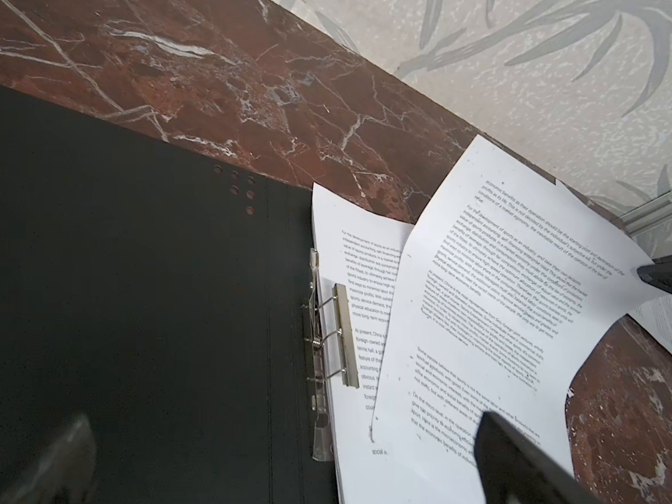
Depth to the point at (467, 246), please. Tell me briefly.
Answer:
In camera coordinates, the point at (467, 246) has a depth of 40.8 cm.
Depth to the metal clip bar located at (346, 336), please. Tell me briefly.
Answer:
In camera coordinates, the metal clip bar located at (346, 336) has a depth of 27.7 cm.
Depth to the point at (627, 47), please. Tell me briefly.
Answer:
In camera coordinates, the point at (627, 47) has a depth of 61.3 cm.
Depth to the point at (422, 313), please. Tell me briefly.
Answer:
In camera coordinates, the point at (422, 313) has a depth of 37.0 cm.
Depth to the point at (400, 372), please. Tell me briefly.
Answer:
In camera coordinates, the point at (400, 372) has a depth of 32.4 cm.
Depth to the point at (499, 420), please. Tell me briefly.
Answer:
In camera coordinates, the point at (499, 420) has a depth of 9.8 cm.
